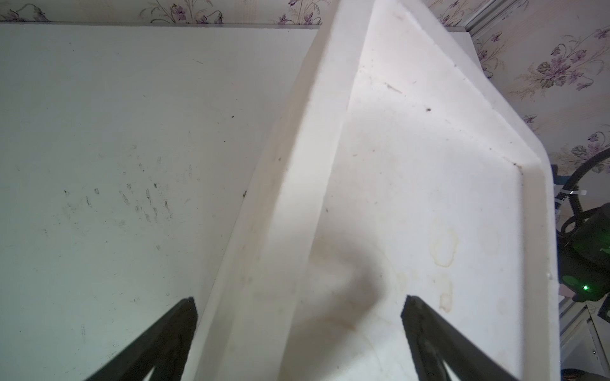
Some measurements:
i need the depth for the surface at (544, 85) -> 0.55 metres
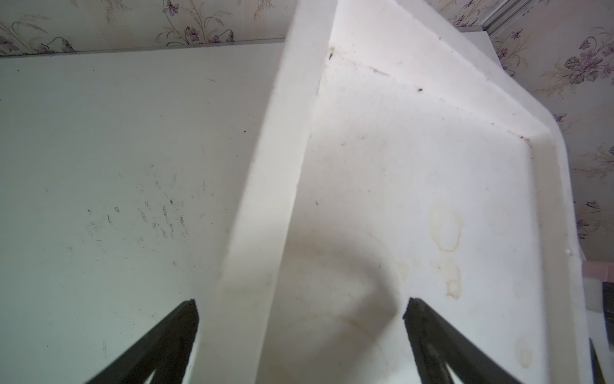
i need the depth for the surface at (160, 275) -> 0.28 metres
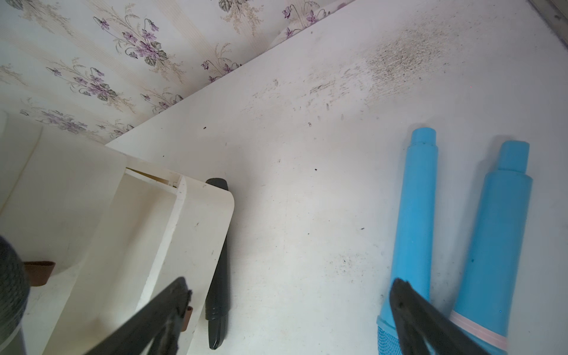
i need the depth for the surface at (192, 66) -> 0.52 metres
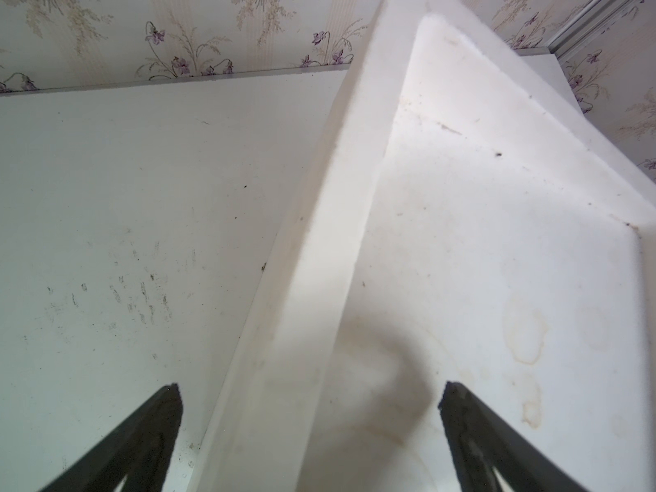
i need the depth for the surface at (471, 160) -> 0.14 metres
